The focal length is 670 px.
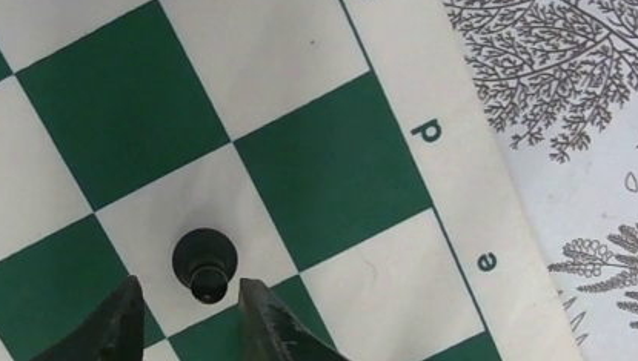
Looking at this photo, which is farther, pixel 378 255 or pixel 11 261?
pixel 378 255

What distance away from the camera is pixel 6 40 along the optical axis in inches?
5.54

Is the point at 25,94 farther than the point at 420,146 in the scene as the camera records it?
No

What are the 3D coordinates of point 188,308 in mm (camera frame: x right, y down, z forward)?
(-33, 32, 162)

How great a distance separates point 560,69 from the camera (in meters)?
0.17

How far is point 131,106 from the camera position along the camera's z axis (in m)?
0.15

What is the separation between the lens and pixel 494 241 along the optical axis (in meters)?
0.18

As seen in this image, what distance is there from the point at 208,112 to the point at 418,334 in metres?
0.08

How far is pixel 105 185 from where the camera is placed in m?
0.15

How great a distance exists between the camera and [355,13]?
15.8cm

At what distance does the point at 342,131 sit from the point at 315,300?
43 mm

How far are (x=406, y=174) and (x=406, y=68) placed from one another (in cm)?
2.5

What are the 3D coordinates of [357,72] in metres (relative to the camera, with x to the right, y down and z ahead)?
(0.008, -0.025, 0.160)

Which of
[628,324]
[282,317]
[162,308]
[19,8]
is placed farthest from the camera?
[628,324]

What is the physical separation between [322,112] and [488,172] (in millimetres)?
44

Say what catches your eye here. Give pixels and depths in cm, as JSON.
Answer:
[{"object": "black pawn", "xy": [205, 258], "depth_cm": 15.9}]

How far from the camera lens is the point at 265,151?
15.9cm

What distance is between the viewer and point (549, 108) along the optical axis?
17.4 centimetres
